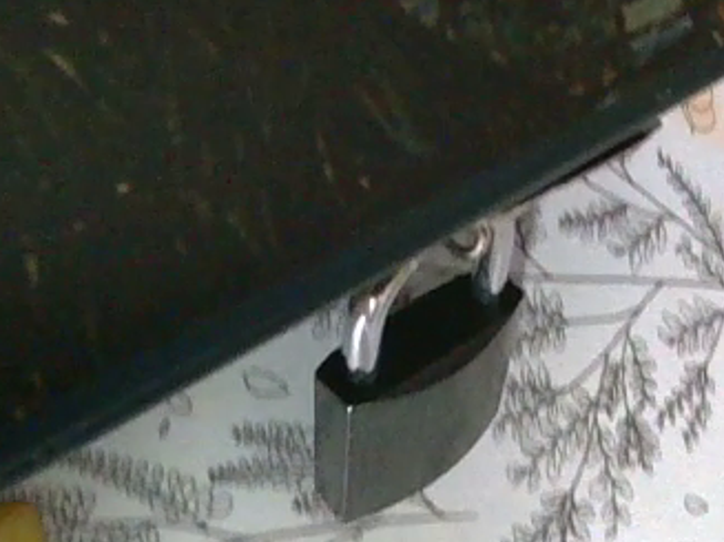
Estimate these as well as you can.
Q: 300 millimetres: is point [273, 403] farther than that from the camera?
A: no
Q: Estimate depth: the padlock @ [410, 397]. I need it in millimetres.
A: ~111 millimetres
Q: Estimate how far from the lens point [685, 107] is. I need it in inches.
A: ~7.1 inches
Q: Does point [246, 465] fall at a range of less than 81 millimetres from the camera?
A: no
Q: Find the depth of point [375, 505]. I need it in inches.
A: ~5.0 inches
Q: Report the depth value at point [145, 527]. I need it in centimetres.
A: ~12.1 centimetres
